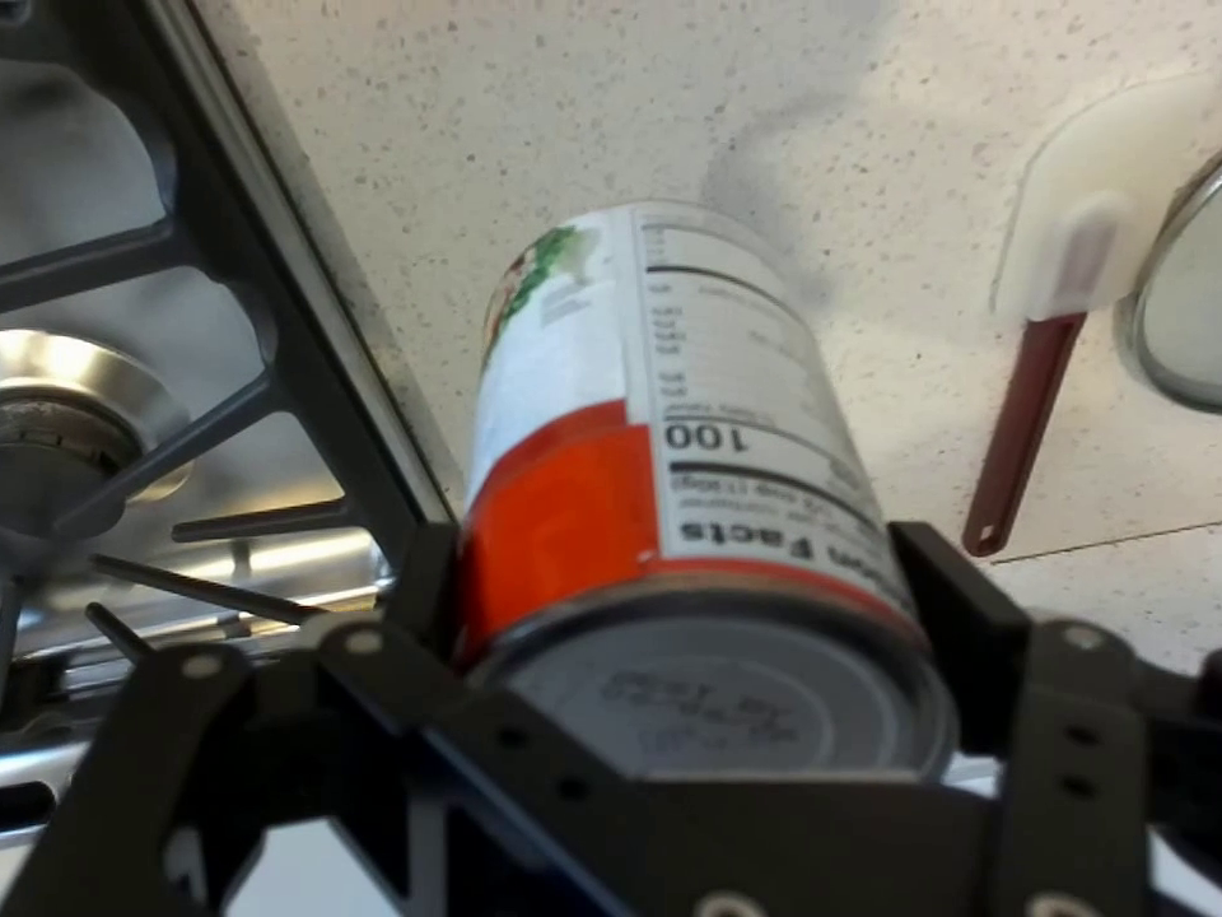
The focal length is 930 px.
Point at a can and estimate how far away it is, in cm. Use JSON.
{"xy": [675, 408], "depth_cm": 14.2}
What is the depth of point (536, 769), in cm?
8.7
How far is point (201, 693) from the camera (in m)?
0.106
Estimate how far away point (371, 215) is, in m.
0.310
